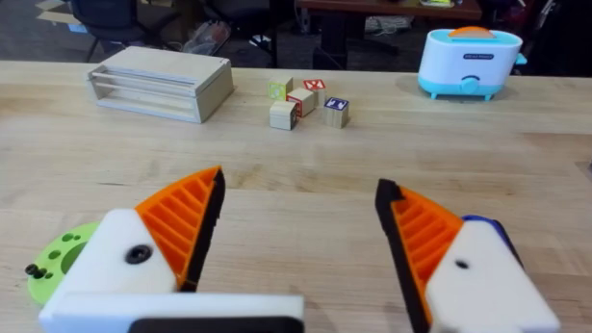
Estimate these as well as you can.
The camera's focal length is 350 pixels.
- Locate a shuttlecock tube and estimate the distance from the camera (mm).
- Not in the image
- How far back from the lens is the toy toaster?
- 509 millimeters
- How much further from the camera does point 416,22 appear to be than point 261,115?
- 2838 millimeters
- What's the depth of point 12,9 in this frame?
- 3667 millimeters
